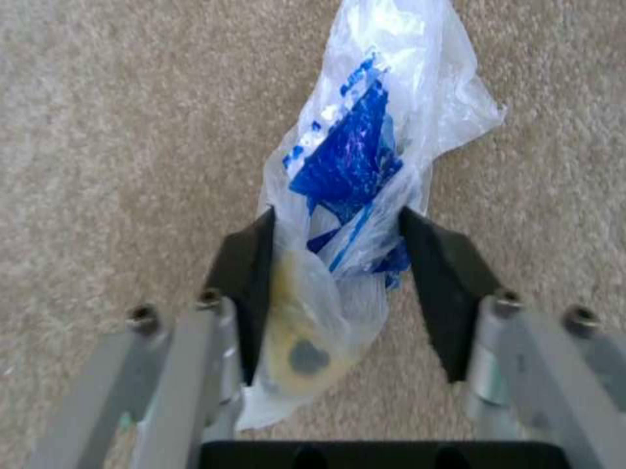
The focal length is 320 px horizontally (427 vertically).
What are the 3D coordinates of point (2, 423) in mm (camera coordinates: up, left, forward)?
(-66, 145, 146)

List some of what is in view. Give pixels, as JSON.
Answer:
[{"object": "wrapper", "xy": [351, 149]}]

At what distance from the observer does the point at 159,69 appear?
6.65 inches

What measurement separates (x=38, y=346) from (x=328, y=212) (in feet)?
0.489

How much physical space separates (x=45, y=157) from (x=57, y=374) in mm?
87

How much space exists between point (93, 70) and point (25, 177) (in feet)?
0.185

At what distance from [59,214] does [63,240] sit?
0.038 ft

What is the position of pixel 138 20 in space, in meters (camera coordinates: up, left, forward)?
(0.091, 0.099, 0.177)

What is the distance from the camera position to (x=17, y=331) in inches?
6.00

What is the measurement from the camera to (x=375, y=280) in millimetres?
124

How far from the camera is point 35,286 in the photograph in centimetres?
15.5

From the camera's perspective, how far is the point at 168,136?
6.33 inches

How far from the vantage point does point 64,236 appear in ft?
0.519

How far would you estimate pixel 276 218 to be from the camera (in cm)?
12.3

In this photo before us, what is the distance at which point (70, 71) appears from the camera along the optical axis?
17.6cm
